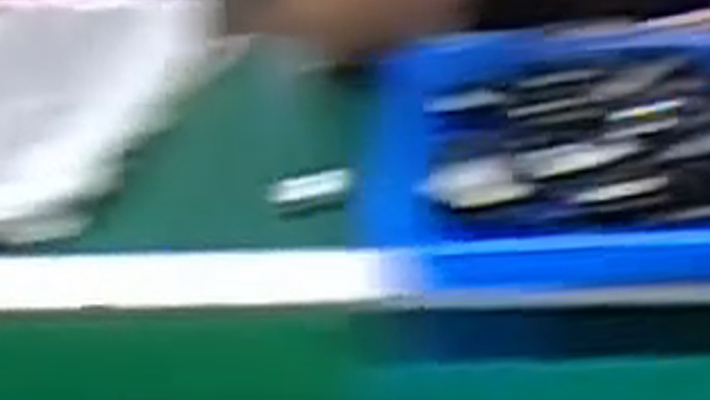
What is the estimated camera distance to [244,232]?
78.6 cm

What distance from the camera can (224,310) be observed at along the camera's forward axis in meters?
0.737

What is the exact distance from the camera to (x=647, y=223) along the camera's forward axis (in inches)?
28.79

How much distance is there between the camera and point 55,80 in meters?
0.929

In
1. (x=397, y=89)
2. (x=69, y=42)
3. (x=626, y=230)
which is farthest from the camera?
(x=69, y=42)

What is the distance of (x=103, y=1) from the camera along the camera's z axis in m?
1.028

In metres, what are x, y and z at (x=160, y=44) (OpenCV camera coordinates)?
(-0.108, -0.087, 0.977)

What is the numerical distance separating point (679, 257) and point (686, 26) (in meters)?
0.203

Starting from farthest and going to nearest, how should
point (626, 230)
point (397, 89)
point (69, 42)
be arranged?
point (69, 42)
point (397, 89)
point (626, 230)

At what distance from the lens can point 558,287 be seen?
73.1 centimetres

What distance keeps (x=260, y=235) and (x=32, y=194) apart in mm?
107

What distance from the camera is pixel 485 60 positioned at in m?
0.877

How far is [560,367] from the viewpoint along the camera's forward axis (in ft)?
2.428

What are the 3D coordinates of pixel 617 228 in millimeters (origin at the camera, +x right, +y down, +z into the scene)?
(112, 12, 733)

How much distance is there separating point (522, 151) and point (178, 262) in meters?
0.161

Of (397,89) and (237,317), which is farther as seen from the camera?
(397,89)

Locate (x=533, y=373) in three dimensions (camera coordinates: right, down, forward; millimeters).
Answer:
(76, 75, 741)

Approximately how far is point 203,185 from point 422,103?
0.367ft

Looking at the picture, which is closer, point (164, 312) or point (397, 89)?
point (164, 312)

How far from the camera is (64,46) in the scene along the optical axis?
982 millimetres

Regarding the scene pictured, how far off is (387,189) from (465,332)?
0.250 ft

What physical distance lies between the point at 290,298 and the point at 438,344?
2.58 inches

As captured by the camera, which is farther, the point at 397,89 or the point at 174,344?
the point at 397,89
